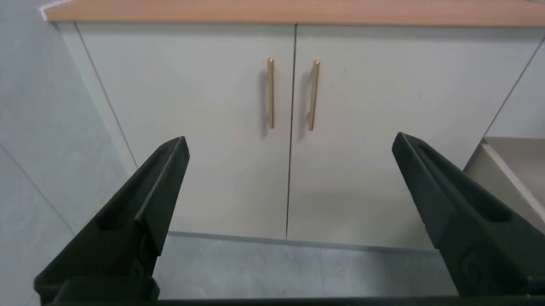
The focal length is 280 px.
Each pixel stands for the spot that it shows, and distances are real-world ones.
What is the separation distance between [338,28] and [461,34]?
192 mm

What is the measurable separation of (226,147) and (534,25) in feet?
1.887

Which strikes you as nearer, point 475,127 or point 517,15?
point 517,15

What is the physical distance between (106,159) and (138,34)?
312 millimetres

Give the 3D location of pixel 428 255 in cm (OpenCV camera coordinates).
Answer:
(53.9, 33.8, 93.5)

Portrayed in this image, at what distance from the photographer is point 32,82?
1.468 ft

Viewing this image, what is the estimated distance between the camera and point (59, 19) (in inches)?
18.20

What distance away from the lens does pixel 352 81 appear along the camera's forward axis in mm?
499

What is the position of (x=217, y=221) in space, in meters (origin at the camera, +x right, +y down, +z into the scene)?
(-0.161, 0.195, 0.834)

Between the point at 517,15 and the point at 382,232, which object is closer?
the point at 517,15

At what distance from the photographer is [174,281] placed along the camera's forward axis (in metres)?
0.877

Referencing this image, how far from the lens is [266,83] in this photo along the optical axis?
0.519 m

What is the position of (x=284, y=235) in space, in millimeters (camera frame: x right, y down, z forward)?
(43, 246, 860)

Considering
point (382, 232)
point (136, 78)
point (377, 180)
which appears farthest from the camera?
point (382, 232)

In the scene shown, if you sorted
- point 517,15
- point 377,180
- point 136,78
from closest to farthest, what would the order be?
point 517,15 < point 136,78 < point 377,180

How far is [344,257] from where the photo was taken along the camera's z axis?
0.933 meters

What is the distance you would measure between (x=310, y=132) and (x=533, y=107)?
41.7 cm

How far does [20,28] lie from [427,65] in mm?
656

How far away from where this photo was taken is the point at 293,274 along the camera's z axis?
89.5 centimetres

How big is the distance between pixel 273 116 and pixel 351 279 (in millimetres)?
628

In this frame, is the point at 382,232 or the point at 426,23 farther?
the point at 382,232

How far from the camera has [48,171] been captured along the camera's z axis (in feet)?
1.603

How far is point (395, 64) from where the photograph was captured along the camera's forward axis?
1.545 feet
